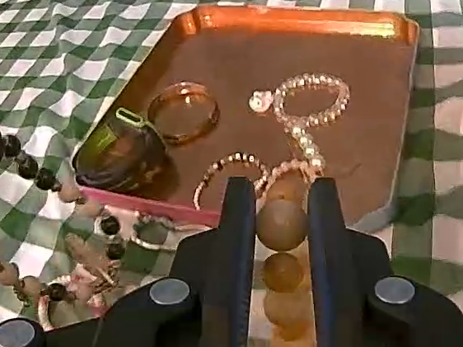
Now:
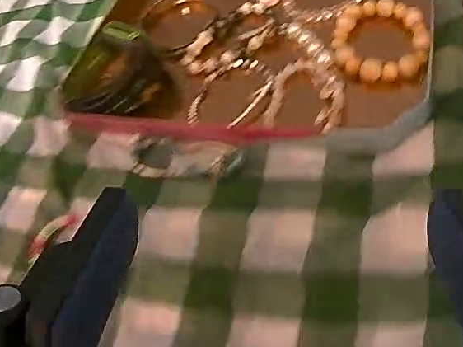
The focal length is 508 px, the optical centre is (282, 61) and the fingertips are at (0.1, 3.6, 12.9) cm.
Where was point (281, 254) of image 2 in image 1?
[257, 324]
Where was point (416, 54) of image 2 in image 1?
[385, 161]
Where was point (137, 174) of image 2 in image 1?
[136, 245]
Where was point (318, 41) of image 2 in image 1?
[313, 145]
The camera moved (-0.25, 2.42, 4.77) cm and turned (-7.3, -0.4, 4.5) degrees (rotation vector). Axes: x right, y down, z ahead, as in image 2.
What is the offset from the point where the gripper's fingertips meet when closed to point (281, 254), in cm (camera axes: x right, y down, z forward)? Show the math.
In image 1: (257, 324)
Lens distortion: too large to triangulate
Estimated depth ≈ 23.3 cm
Right of the camera ≈ 0.0 cm
Down from the camera ≈ 9.3 cm
Offset = (right, down, depth) - fingertips = (0.0, 9.3, 23.3) - (0.1, 3.6, 12.9) = (-0.1, 5.7, 10.4) cm
If I closed now, would that point be between the fingertips? no
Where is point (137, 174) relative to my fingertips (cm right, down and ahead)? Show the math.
In image 1: (136, 245)
Lens distortion: too large to triangulate
Estimated depth ≈ 28.9 cm
Right of the camera ≈ -8.7 cm
Down from the camera ≈ 6.7 cm
Offset = (right, down, depth) - fingertips = (-8.7, 6.7, 28.9) - (0.1, 3.6, 12.9) = (-8.8, 3.1, 16.0) cm
If I closed now, would that point be between the fingertips? no
